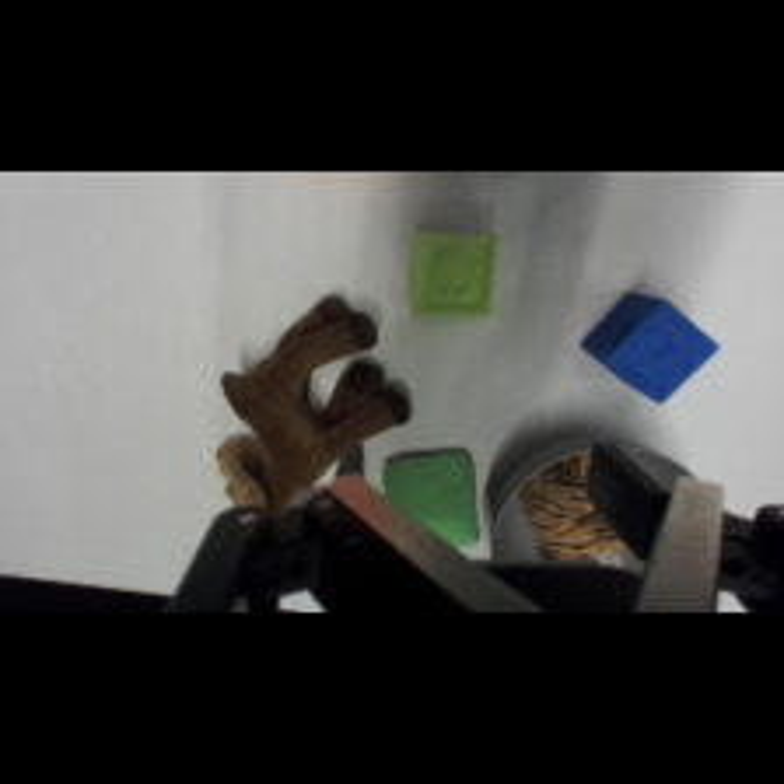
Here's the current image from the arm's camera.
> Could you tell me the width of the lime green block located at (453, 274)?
56 mm
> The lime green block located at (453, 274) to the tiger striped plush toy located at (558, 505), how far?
212 mm
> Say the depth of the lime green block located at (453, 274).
293 mm
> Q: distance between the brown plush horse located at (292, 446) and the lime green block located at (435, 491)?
134 mm
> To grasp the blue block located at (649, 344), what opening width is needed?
69 mm
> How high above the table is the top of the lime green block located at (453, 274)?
50 mm
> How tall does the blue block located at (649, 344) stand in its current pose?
54 mm
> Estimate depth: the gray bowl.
385 mm
